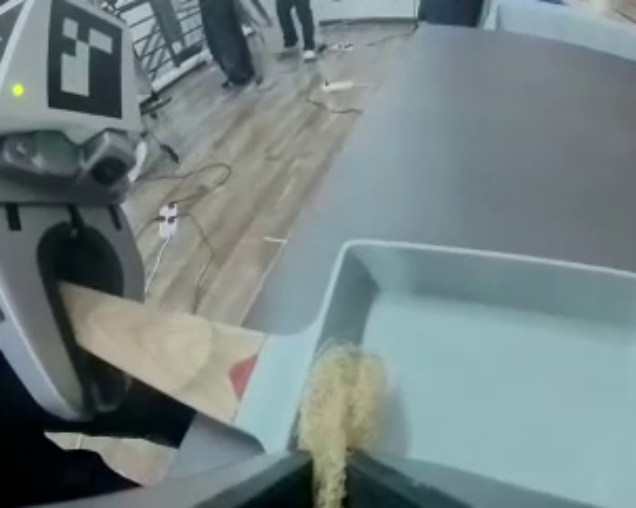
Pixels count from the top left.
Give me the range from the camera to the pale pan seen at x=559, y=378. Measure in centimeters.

Its depth is about 12.3 centimeters.

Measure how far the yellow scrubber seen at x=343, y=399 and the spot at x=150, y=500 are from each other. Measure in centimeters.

Just about 7.4 centimeters.

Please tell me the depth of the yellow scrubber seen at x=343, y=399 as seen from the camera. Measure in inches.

The depth is 4.4 inches.

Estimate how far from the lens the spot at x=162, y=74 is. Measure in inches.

I'd estimate 133.5 inches.

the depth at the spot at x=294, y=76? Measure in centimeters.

Its depth is about 272.4 centimeters.

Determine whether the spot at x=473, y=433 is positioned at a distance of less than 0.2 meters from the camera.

Yep

